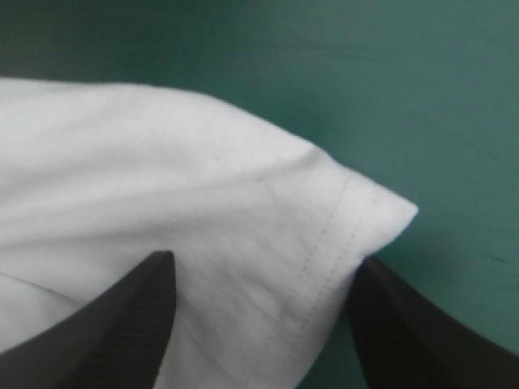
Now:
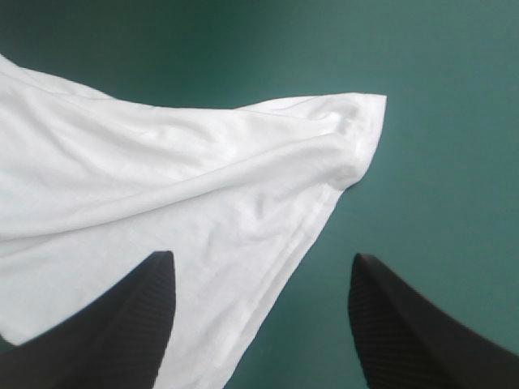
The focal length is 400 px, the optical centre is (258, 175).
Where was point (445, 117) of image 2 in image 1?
out of view
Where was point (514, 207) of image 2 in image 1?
out of view
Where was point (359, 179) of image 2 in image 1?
out of view
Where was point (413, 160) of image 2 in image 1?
out of view
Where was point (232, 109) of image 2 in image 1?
out of view
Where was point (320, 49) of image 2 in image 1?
out of view
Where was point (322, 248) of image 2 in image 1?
out of view
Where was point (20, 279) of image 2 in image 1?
out of view
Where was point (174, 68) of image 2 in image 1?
out of view
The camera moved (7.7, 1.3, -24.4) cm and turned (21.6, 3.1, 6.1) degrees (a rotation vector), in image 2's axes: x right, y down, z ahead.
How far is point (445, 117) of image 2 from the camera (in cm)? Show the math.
Same point in image 1: out of view, so can't triangulate
Depth: about 38.1 cm
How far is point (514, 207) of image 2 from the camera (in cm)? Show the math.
Same point in image 1: out of view, so can't triangulate
Depth: about 35.7 cm
